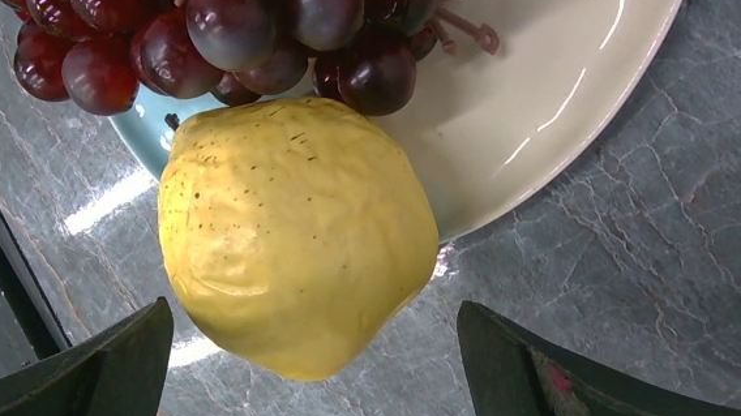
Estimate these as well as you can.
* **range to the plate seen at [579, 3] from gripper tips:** 11.1 centimetres
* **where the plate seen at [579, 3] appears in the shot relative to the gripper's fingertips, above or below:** above
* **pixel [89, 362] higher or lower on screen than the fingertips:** lower
